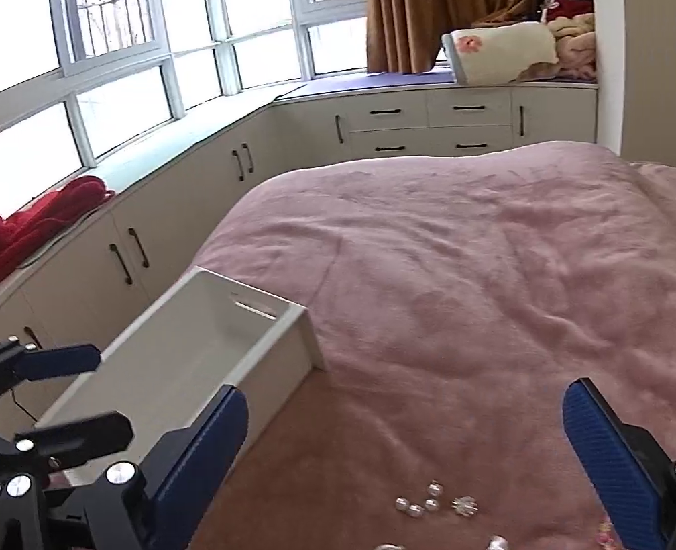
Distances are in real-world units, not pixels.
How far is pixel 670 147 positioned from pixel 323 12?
191.2 cm

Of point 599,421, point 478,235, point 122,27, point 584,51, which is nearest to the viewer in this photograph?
point 599,421

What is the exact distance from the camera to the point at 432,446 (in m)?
0.357

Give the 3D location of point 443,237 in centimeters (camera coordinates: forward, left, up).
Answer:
(61.9, -16.2, 5.8)

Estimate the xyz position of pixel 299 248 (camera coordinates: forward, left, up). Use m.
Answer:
(0.679, 0.064, 0.043)

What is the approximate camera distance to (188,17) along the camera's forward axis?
78.94 inches

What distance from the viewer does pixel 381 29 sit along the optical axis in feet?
6.143

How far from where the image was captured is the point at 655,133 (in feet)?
3.417

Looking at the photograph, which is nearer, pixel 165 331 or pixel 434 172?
pixel 165 331

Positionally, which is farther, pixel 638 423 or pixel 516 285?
pixel 516 285

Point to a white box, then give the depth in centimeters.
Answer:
[193, 353], 51.3 centimeters

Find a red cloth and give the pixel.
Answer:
(32,225)

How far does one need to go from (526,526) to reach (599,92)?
5.393 ft

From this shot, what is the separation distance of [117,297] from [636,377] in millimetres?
1169

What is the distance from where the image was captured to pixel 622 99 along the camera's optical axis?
1.042 m

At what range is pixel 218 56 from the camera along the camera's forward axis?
231.5 cm

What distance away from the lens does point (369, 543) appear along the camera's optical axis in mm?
293

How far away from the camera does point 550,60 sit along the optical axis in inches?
51.07

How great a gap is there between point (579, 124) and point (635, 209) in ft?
3.943
